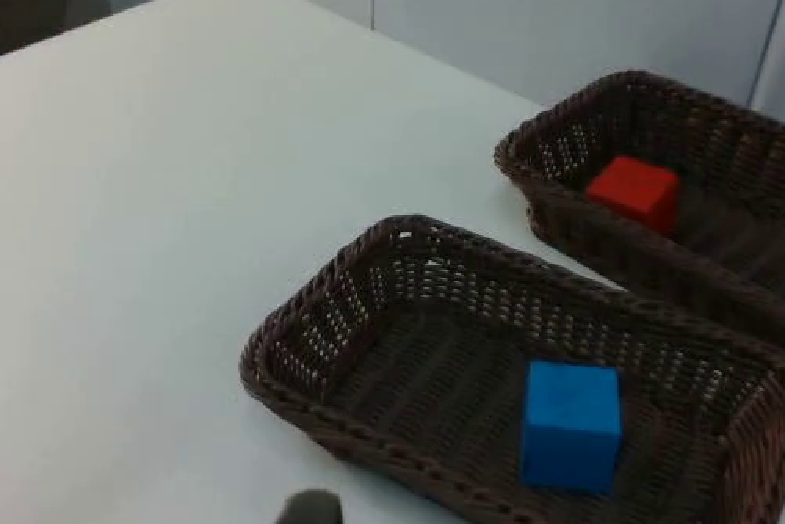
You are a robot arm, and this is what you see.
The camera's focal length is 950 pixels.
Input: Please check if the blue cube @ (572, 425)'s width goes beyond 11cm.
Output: No.
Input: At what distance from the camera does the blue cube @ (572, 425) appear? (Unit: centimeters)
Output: 50.8cm.
